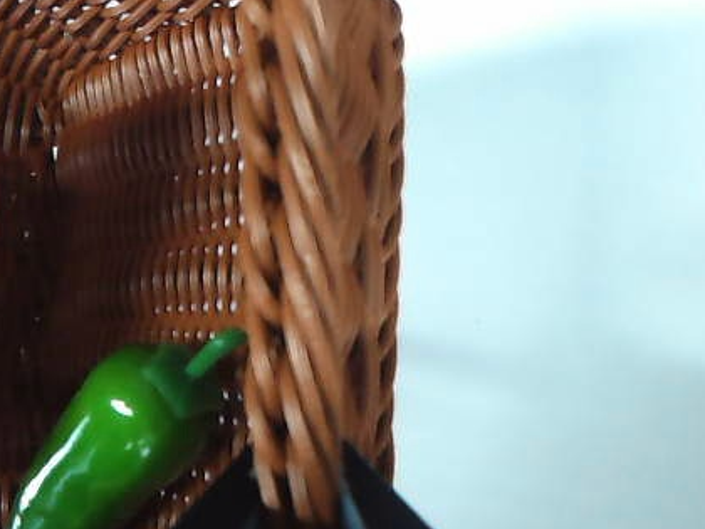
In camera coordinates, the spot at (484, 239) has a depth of 31.9 cm.
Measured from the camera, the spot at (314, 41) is 11.0 cm away.
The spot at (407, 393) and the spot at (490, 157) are 10.7 cm apart.
